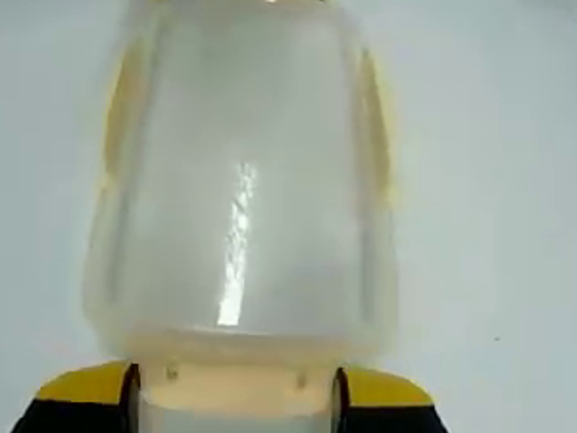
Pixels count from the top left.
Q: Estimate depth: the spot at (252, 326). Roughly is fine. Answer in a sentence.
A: The spot at (252, 326) has a depth from the camera of 14 centimeters.
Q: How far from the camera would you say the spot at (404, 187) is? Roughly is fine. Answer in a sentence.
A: The range from the camera to the spot at (404, 187) is 17 centimeters.
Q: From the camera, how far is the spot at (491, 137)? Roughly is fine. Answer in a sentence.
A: From where the picture was taken, the spot at (491, 137) is about 19 centimeters away.
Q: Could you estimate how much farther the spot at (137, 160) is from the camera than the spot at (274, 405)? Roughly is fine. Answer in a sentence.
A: The depth of the spot at (137, 160) exceeds that of the spot at (274, 405) by 3 centimeters.
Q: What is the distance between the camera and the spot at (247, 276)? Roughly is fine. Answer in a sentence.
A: From where the picture was taken, the spot at (247, 276) is about 14 centimeters away.
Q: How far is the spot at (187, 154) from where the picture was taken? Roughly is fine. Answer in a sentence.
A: Judging by eye, the spot at (187, 154) is 16 centimeters from the camera.
